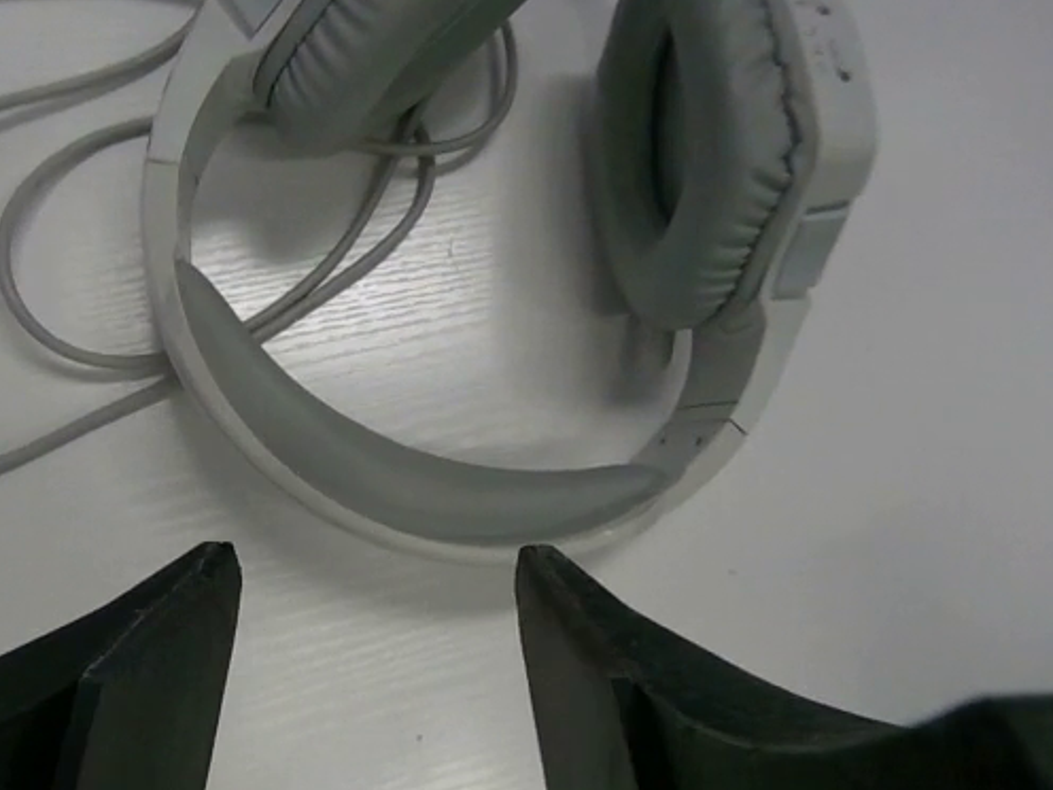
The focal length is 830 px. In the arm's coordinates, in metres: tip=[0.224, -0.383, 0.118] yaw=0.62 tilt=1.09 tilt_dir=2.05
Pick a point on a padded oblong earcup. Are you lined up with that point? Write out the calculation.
Padded oblong earcup: at (693, 117)
Going straight down, the gripper lands at: (296, 582)
Error right in the image ≈ 0.093 m
Error up in the image ≈ 0.119 m
Image right, in the arm's axes = (cos(yaw), sin(yaw)) = (cos(0.62), sin(0.62)) = (0.814, 0.581)
Image up, in the arm's axes = (-sin(yaw), cos(yaw)) = (-0.581, 0.814)
Move = error right * image right + error up * image up = 0.093 * (0.814, 0.581) + 0.119 * (-0.581, 0.814) = (0.007, 0.151) m
Target = tip + move = (0.224, -0.383) + (0.007, 0.151) = (0.231, -0.232) m
Length of the move = sqrt(0.007^2 + 0.151^2) = 0.151 m
Lined up (within 0.02 m)? 0.151 >= 0.02, so no
